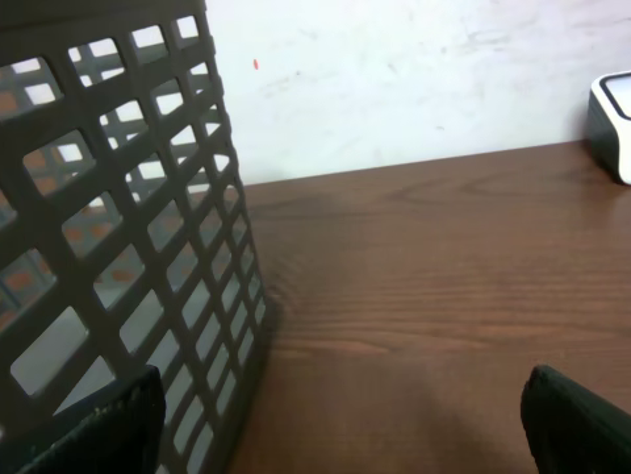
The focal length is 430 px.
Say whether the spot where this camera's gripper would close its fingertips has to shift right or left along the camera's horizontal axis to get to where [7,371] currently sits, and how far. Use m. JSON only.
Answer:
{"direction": "left", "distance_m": 0.087}

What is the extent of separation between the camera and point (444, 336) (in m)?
0.322

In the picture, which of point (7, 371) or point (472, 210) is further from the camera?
point (472, 210)

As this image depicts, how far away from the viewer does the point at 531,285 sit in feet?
1.129

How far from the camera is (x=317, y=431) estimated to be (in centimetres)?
28.1

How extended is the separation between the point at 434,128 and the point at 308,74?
18.7cm

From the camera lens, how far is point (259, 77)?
1.925ft

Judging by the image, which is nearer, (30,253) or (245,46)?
(30,253)

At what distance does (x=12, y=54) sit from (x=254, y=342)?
23.0 centimetres

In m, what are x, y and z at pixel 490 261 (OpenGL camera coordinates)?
(0.161, -0.022, -0.382)

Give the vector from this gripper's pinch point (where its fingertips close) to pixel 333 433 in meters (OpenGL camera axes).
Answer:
(0.007, -0.094, -0.182)

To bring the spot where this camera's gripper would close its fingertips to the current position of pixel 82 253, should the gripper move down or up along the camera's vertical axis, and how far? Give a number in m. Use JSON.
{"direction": "up", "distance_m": 0.028}

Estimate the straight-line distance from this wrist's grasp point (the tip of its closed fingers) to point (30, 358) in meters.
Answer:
0.100

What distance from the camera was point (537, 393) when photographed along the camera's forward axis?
8.6cm

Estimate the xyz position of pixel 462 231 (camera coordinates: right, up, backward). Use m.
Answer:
(0.152, 0.006, -0.433)

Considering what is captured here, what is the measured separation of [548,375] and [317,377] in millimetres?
253

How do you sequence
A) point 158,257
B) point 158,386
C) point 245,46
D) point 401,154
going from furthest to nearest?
point 401,154, point 245,46, point 158,257, point 158,386

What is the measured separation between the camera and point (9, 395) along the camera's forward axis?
0.119 meters

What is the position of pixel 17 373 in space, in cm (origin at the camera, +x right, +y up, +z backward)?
(-8.7, -4.0, -13.0)

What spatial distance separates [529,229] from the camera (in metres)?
0.409

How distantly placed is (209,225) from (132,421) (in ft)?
0.519

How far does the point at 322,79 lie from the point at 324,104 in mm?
33

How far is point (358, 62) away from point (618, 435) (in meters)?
0.556

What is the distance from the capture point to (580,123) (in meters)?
0.543

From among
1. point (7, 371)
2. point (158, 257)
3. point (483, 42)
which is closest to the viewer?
point (7, 371)

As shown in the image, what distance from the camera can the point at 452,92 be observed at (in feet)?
1.812
